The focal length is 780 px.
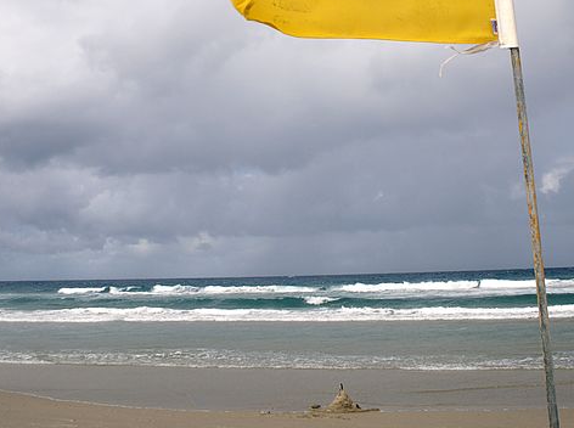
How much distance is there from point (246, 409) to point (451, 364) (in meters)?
6.51

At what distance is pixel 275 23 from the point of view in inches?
201

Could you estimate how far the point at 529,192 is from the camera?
4.64 meters

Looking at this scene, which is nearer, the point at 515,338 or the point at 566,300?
the point at 515,338

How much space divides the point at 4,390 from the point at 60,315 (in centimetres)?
2412

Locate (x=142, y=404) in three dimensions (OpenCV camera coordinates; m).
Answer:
(-2.37, 3.12, 13.33)

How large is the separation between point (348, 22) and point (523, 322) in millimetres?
23722

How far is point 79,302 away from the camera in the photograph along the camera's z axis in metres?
52.0

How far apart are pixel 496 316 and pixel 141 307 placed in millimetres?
22375

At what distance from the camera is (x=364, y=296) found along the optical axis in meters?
52.2

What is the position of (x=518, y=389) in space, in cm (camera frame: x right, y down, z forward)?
(406, 306, 1386)

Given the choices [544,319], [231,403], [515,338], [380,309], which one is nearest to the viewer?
[544,319]

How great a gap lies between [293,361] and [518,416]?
8.35m

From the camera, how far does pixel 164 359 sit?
65.9 ft

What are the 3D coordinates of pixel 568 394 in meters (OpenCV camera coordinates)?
(4.67, 2.98, 13.11)

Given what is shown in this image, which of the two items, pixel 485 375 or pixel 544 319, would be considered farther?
pixel 485 375

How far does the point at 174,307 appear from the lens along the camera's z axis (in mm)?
43544

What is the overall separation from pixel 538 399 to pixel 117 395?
7269 millimetres

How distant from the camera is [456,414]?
38.1 feet

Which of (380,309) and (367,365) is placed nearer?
(367,365)

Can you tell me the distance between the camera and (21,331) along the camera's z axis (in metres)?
30.2

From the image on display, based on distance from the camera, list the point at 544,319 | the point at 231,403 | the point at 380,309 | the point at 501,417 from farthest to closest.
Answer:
the point at 380,309 → the point at 231,403 → the point at 501,417 → the point at 544,319

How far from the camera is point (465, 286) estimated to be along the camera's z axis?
58372 millimetres
